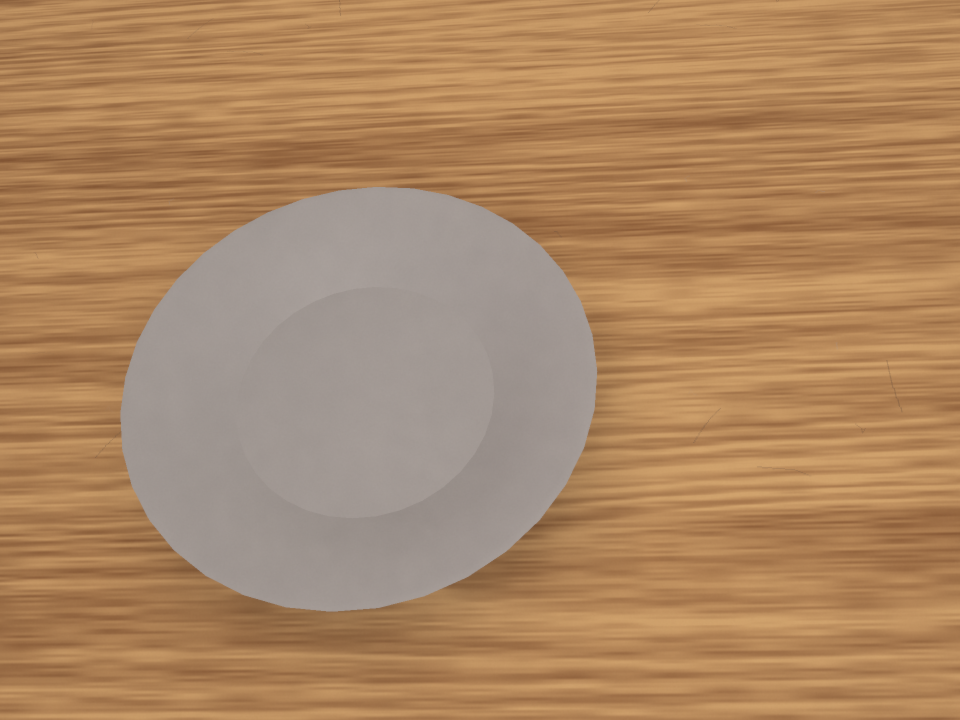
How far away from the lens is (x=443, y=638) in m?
0.326

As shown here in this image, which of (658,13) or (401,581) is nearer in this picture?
(401,581)

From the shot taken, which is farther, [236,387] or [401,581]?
[236,387]

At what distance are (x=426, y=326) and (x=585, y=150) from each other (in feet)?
0.356

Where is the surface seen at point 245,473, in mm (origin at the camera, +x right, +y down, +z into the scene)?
(-83, 40, 355)

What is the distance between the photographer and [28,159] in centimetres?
44.7

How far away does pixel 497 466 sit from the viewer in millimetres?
344

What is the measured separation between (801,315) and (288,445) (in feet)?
0.643

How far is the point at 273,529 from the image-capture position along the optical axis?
339mm

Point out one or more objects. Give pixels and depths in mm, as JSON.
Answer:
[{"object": "plate", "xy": [358, 399], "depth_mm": 368}]

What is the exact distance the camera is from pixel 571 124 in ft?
1.415

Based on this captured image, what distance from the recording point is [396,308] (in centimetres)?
38.6

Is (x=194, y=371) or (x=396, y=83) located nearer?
(x=194, y=371)

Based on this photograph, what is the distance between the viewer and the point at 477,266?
1.257ft

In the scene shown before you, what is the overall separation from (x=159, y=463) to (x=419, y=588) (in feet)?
0.342

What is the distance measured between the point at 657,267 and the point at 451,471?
0.382ft

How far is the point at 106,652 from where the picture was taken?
0.333 meters

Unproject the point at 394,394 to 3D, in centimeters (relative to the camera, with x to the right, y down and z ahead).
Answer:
(-3.1, 1.3, 36.8)
